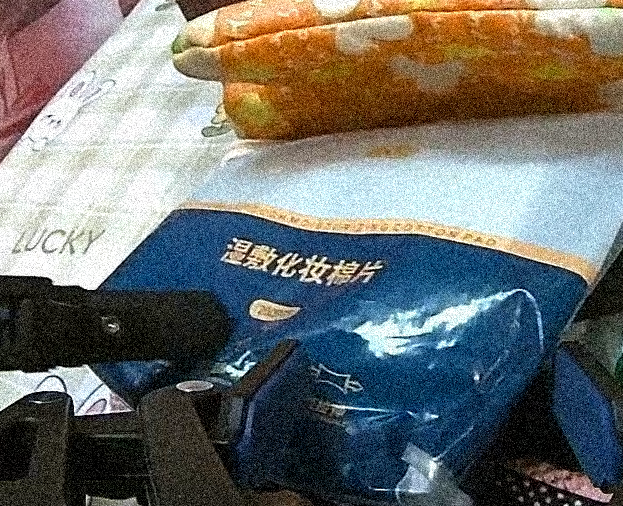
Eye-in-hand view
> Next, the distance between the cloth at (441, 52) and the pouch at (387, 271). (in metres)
0.073 m
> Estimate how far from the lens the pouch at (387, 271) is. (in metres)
0.162 m
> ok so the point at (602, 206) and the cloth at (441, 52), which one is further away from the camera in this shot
the cloth at (441, 52)
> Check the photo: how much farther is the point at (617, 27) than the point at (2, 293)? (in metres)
0.028 m
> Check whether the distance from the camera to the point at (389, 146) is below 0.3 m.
yes
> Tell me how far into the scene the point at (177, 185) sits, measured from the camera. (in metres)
0.414 m
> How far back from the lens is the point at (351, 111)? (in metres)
0.230 m
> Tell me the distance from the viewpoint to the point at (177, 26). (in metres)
0.593 m
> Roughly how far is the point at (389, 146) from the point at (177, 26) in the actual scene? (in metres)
0.434 m
